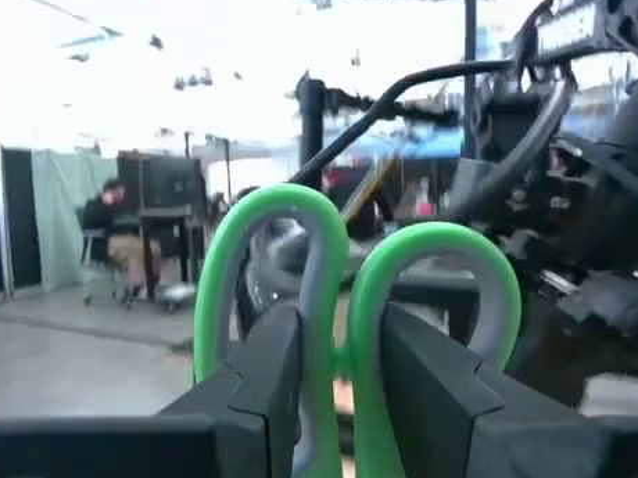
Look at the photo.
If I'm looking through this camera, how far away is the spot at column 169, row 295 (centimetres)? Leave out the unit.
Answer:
403.8
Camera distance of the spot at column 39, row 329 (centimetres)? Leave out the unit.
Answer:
371.4
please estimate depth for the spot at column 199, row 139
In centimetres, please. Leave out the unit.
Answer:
452.1
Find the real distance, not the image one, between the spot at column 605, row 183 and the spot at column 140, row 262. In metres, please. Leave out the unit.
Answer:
4.298
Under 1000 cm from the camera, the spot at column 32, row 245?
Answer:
yes
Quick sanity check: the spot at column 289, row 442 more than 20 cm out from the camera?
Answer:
no
